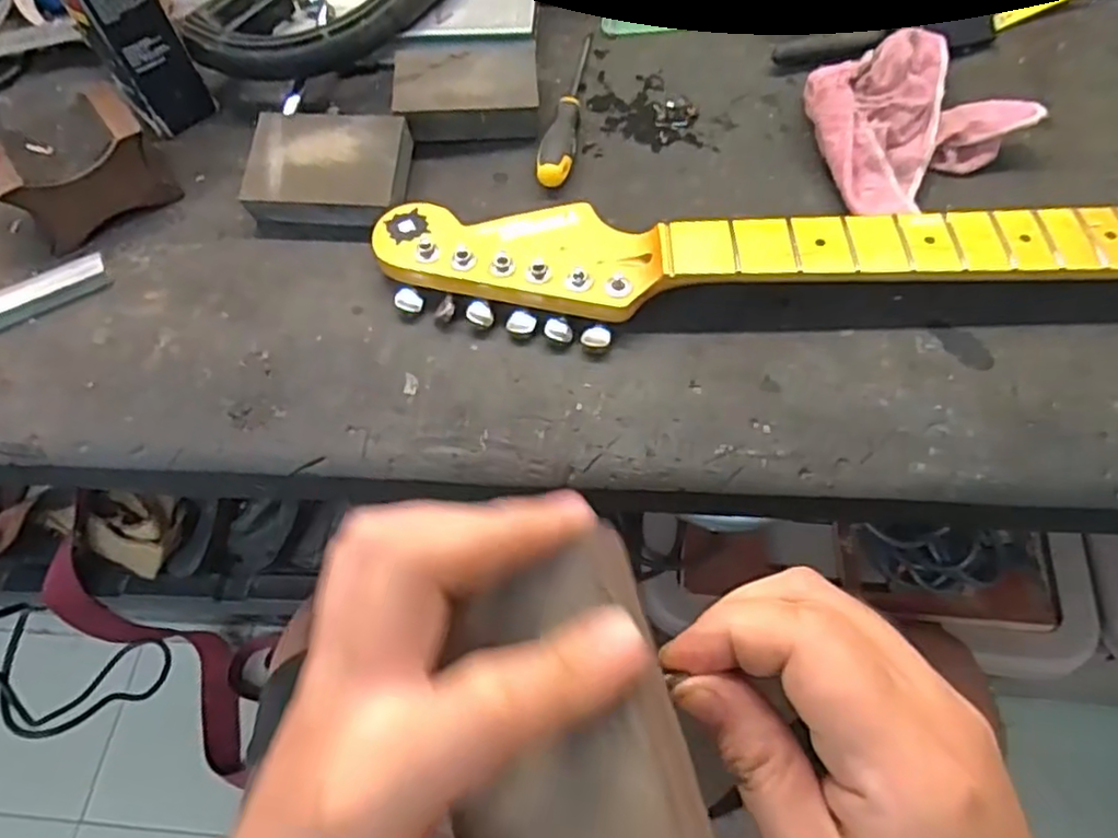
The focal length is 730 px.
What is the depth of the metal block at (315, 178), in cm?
49.1
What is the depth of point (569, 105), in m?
0.515
